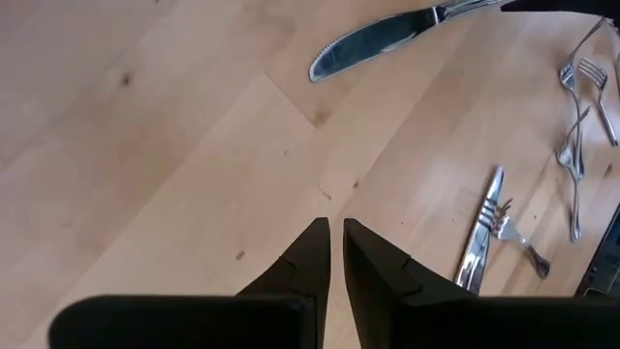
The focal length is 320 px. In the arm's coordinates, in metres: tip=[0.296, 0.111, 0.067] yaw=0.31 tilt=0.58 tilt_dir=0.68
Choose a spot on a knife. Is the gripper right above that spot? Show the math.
Knife: at (378, 38)
Going straight down, the gripper lands at: (263, 196)
Error right in the picture ≈ 0.075 m
Error up in the picture ≈ 0.090 m
Picture right, in the arm's axes = (cos(yaw), sin(yaw)) = (cos(0.31), sin(0.31)) = (0.952, 0.305)
Picture up, in the arm's axes = (-sin(yaw), cos(yaw)) = (-0.305, 0.952)
Move = error right · picture right + error up · picture up = 0.075 · (0.952, 0.305) + 0.090 · (-0.305, 0.952) = (0.044, 0.109) m
Goal = tip + move = (0.296, 0.111) + (0.044, 0.109) = (0.340, 0.220) m
Length of the move = √(0.044² + 0.109²) = 0.118 m
Lined up (within 0.02 m)? 0.118 ≥ 0.02, so no
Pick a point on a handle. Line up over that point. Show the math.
Handle: at (541, 263)
Going straight down, the gripper lands at: (263, 196)
Error right in the picture ≈ 0.336 m
Error up in the picture ≈ -0.117 m
Picture right, in the arm's axes = (cos(yaw), sin(yaw)) = (cos(0.31), sin(0.31)) = (0.952, 0.305)
Picture up, in the arm's axes = (-sin(yaw), cos(yaw)) = (-0.305, 0.952)
Move = error right · picture right + error up · picture up = 0.336 · (0.952, 0.305) + (-0.117) · (-0.305, 0.952) = (0.356, -0.009) m
Goal = tip + move = (0.296, 0.111) + (0.356, -0.009) = (0.652, 0.102) m
Length of the move = √(0.356² + (-0.009)²) = 0.356 m
Lined up already (within 0.02 m)? 0.356 ≥ 0.02, so no
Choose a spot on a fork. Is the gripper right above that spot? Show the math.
Fork: at (591, 69)
Going straight down, the gripper lands at: (263, 196)
Error right in the picture ≈ 0.384 m
Error up in the picture ≈ 0.101 m
Picture right, in the arm's axes = (cos(yaw), sin(yaw)) = (cos(0.31), sin(0.31)) = (0.952, 0.305)
Picture up, in the arm's axes = (-sin(yaw), cos(yaw)) = (-0.305, 0.952)
Move = error right · picture right + error up · picture up = 0.384 · (0.952, 0.305) + 0.101 · (-0.305, 0.952) = (0.335, 0.213) m
Goal = tip + move = (0.296, 0.111) + (0.335, 0.213) = (0.631, 0.324) m
Length of the move = √(0.335² + 0.213²) = 0.397 m
Lined up (within 0.02 m)? 0.397 ≥ 0.02, so no
